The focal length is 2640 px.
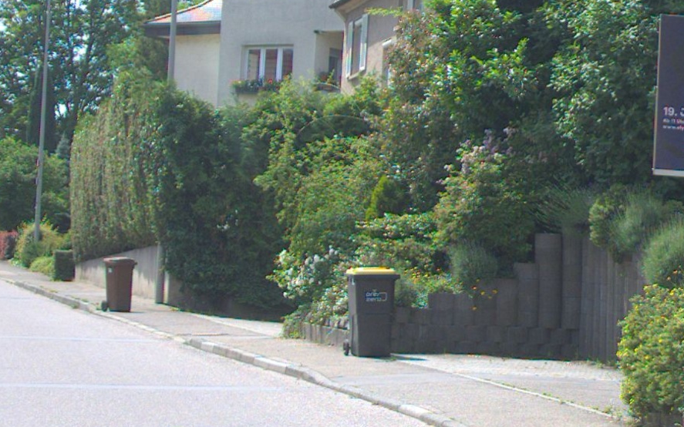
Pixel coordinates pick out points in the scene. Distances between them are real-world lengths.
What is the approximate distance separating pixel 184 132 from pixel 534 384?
2194cm

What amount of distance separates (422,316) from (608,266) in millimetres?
2448

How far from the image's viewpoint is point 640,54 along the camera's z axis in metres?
32.2

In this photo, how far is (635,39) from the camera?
32310 millimetres

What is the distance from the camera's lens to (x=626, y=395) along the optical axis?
26.3 m

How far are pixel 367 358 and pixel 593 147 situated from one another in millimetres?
3958

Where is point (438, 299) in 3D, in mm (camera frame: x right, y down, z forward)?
(1219, 1078, 33352)

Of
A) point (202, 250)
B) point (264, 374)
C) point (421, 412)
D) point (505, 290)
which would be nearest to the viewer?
point (421, 412)

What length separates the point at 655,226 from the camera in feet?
103

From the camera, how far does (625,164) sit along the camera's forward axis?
32.9m

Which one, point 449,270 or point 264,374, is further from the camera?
point 449,270

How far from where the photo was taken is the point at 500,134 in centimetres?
3488

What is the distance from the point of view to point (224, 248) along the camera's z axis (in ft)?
162

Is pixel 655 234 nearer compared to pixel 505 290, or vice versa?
pixel 655 234

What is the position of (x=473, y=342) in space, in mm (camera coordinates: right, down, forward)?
(1653, 1621, 33409)

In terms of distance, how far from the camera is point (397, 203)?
3618cm

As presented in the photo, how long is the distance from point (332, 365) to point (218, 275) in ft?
60.6

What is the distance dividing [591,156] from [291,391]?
23.5 ft

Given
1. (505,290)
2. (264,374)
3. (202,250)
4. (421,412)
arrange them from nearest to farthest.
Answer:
(421,412), (264,374), (505,290), (202,250)

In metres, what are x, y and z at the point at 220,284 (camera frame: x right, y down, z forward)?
(-2.26, 1.31, 49.18)

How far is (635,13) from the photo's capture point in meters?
32.4

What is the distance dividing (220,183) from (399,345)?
57.9ft
